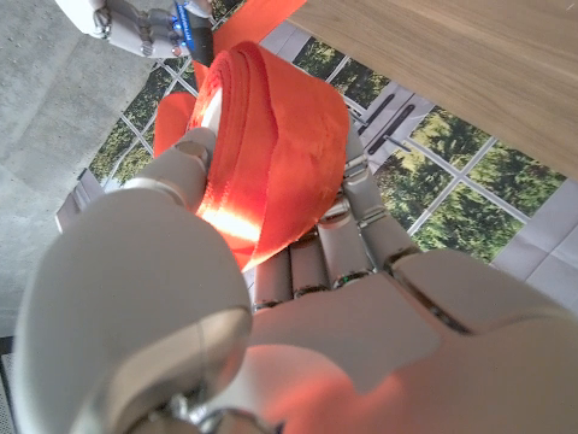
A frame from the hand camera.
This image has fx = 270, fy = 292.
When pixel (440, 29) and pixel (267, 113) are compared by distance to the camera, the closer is pixel (267, 113).
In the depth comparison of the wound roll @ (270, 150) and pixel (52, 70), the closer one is the wound roll @ (270, 150).
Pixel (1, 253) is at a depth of 87.6 cm.
